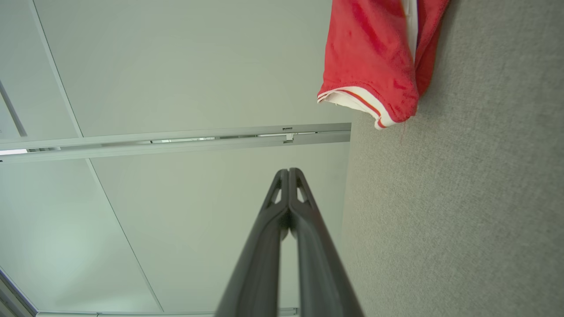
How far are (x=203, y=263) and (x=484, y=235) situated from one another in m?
0.815

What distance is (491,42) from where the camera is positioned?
0.109 meters

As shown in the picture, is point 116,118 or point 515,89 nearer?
point 515,89

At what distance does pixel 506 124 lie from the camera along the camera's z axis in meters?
0.107

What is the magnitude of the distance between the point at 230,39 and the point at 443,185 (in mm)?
515

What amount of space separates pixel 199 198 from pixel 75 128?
38.0cm

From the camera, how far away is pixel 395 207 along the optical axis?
0.214m

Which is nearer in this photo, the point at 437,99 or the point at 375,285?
the point at 437,99

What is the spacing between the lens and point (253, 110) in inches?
22.43

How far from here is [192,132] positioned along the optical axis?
22.86 inches

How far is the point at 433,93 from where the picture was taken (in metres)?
0.153

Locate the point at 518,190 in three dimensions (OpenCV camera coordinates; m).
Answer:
(0.122, 0.018, 0.104)

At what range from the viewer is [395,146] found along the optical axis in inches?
8.15

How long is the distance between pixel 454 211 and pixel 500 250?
0.034m

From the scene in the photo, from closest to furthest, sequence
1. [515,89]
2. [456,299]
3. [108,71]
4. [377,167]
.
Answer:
1. [515,89]
2. [456,299]
3. [377,167]
4. [108,71]

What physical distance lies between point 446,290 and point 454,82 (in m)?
0.152

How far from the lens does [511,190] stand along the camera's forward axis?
108 millimetres

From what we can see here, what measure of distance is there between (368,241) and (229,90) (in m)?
0.452

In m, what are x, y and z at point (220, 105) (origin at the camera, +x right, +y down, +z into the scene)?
(-0.154, -0.132, 0.556)

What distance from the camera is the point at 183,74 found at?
52.4cm

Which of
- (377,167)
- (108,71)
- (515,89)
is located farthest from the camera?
(108,71)

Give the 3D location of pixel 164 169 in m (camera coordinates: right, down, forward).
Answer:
(-0.335, 0.038, 0.622)

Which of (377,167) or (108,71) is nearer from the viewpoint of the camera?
(377,167)
